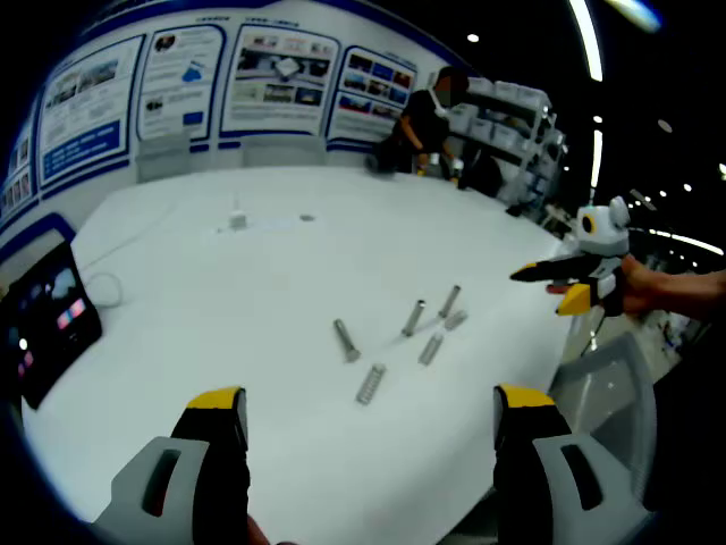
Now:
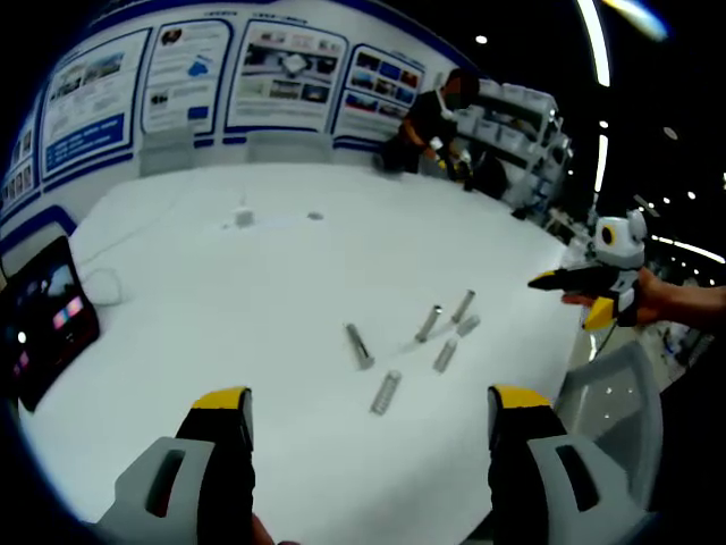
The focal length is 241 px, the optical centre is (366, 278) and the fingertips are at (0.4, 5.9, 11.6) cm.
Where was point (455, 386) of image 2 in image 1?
[441, 378]
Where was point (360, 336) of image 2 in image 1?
[347, 330]
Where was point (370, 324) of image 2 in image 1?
[357, 319]
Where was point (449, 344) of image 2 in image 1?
[435, 338]
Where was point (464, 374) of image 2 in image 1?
[451, 366]
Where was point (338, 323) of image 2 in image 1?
[327, 319]
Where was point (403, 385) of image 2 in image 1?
[388, 377]
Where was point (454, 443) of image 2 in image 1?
[442, 435]
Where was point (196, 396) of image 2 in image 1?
[192, 396]
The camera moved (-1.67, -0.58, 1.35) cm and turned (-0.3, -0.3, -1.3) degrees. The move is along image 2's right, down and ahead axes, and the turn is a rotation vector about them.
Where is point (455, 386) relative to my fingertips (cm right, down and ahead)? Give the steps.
Match in image 1: (441, 378)
Lens distortion: too large to triangulate
Estimated depth ≈ 25.8 cm
Right of the camera ≈ 10.8 cm
Down from the camera ≈ 13.2 cm
From the fingertips = (right, down, depth) − fingertips = (10.8, 13.2, 25.8) − (0.4, 5.9, 11.6) = (10.4, 7.3, 14.2) cm
Between the fingers? no
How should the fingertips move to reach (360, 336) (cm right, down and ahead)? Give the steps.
Match in image 1: (347, 330)
Lens distortion: small
With the camera's turn undone = (347, 330) rotated by (0.3, 0.3, 1.3) degrees = (347, 328)
Parallax in x = 347 − 360 = -13 px
Pixels from centre = 347 − 366 = -19 px
Depth = (focal length × move right − pixels from centre × move ahead) ÷ parallax = (241 × (-1.67) − (-19) × 1.35) ÷ (-13) = (-402.47 − (-25.65)) ÷ (-13) = -376.82 ÷ (-13) = 29.0 cm
Right of the camera ≈ -0.8 cm
Down from the camera ≈ 7.1 cm
From the fingertips = (right, down, depth) − fingertips = (-0.8, 7.1, 29.0) − (0.4, 5.9, 11.6) = (-1.2, 1.2, 17.4) cm
Between the fingers? no
